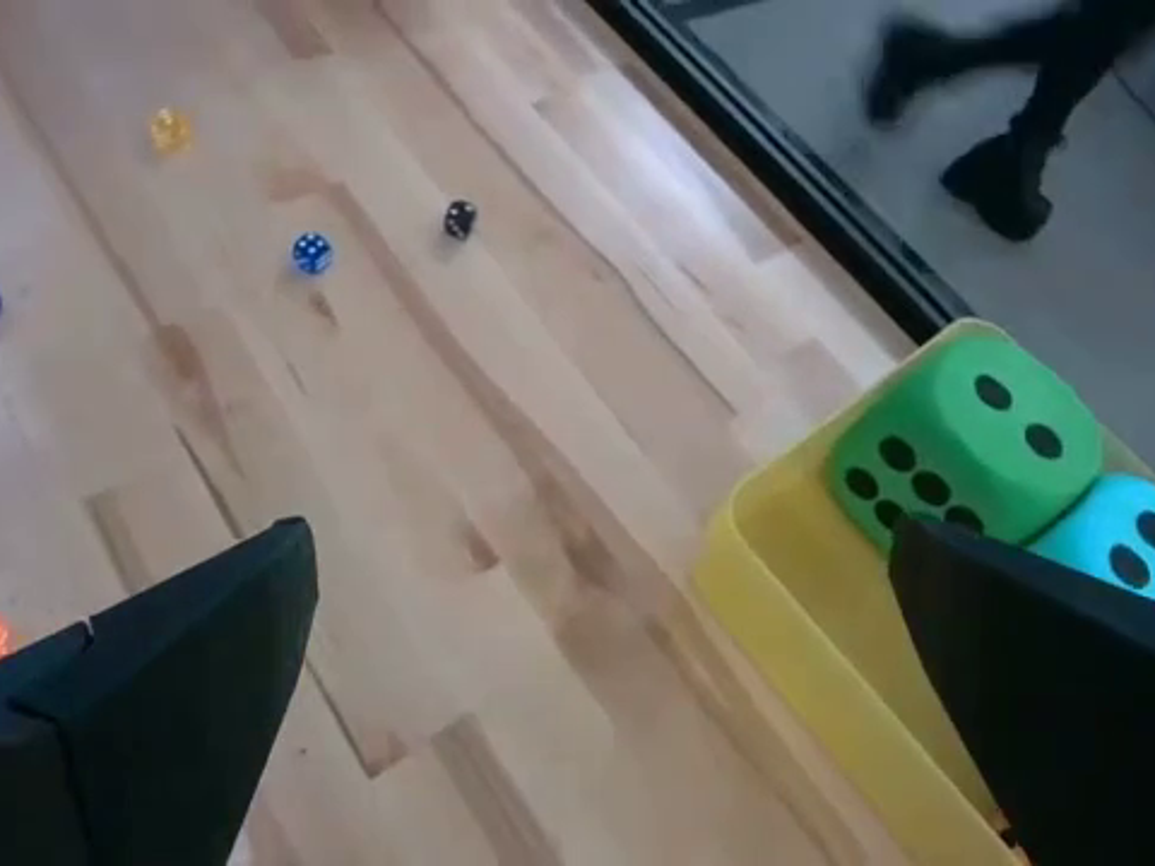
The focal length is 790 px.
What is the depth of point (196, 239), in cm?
38.3
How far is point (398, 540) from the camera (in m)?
0.330
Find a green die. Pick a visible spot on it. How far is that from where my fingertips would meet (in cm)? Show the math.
Where the fingertips would meet: at (628, 563), depth ≈ 10.9 cm
Green die: at (970, 448), depth ≈ 30.8 cm
Ahead = object depth - fingertip depth = 30.8 - 10.9 = 19.9 cm
Right of the fingertips ≈ 15.5 cm
Down from the fingertips ≈ -1.1 cm
Distance = √(ahead² + right² + down²) = √(19.9² + 15.5² + (-1.1)²) = 25.2 cm
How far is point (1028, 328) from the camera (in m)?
1.742
